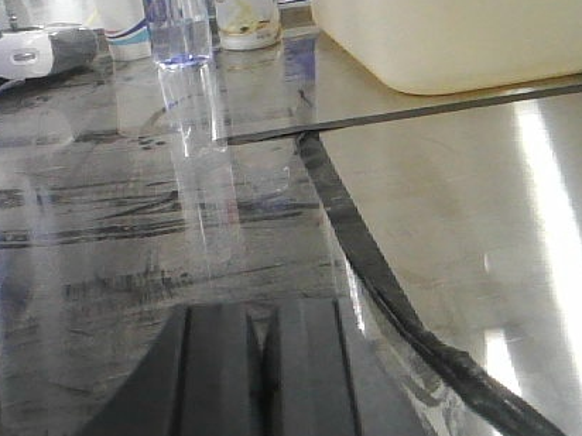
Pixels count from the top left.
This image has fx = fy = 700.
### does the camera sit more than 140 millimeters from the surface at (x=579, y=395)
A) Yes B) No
A) Yes

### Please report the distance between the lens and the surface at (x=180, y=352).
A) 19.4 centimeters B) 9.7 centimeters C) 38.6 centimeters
B) 9.7 centimeters

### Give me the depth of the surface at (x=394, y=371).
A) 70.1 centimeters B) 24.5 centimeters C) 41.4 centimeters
B) 24.5 centimeters

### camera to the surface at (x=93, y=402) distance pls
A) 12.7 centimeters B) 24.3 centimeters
B) 24.3 centimeters

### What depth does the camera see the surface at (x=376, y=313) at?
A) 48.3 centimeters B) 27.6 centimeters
B) 27.6 centimeters

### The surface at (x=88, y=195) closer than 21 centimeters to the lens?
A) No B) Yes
A) No

